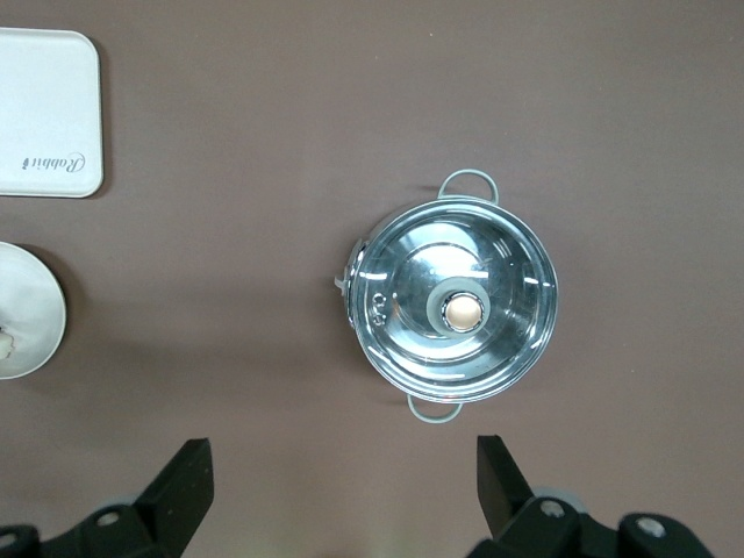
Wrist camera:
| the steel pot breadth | 239mm |
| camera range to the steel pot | 484mm |
